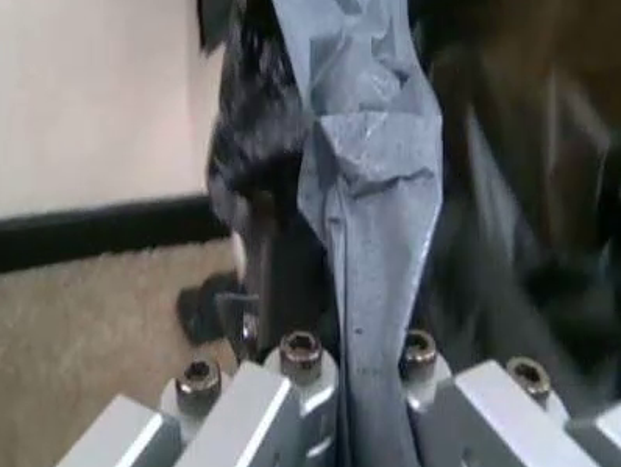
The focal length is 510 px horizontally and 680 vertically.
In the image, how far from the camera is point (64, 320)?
0.49 m

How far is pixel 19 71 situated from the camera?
423mm

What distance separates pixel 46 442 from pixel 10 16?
27.0 cm

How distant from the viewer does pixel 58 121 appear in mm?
459

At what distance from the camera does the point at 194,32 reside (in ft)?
1.54

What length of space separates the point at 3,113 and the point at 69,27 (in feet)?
0.28

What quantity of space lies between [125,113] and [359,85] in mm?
405

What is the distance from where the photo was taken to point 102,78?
45.5 cm

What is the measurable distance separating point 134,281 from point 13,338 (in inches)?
4.82

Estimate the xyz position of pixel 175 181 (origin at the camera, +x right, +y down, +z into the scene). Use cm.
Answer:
(-14.6, -4.1, 54.3)

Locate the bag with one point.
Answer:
(361, 185)

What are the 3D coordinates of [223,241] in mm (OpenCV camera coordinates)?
(-102, 7, 595)

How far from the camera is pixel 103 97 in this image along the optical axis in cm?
46.5

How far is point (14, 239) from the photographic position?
1.622 ft

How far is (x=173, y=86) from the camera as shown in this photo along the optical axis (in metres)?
0.49
